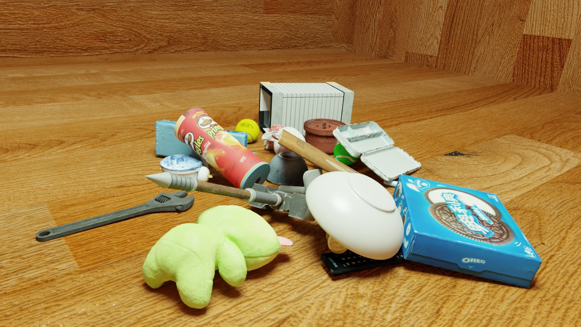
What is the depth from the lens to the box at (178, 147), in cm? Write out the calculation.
Edges: (155, 137), (247, 139)
True size across the line of sight ≈ 22.8 cm
Size in pixels = √((247 - 155)² + (139 - 137)²) = 92 px
Focal length ≈ 420 px
Depth = focal length × true size / size in pixels = 420 × 22.8 / 92 = 104.1 cm
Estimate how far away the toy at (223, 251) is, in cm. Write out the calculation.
Edges: (150, 287), (262, 217)
True size across the line of sight ≈ 19.4 cm
Size in pixels = √((262 - 150)² + (287 - 217)²) = 132 px
Depth = focal length × true size / size in pixels = 420 × 19.4 / 132 = 61.7 cm
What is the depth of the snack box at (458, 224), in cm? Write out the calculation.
Edges: (403, 227), (541, 260)
True size across the line of sight ≈ 25.2 cm
Size in pixels = √((541 - 403)² + (260 - 227)²) = 142 px
Depth = focal length × true size / size in pixels = 420 × 25.2 / 142 = 74.5 cm
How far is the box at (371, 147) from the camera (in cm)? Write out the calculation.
Edges: (340, 125), (397, 178)
True size across the line of sight ≈ 19.2 cm
Size in pixels = √((397 - 340)² + (178 - 125)²) = 78 px
Depth = focal length × true size / size in pixels = 420 × 19.2 / 78 = 103.4 cm
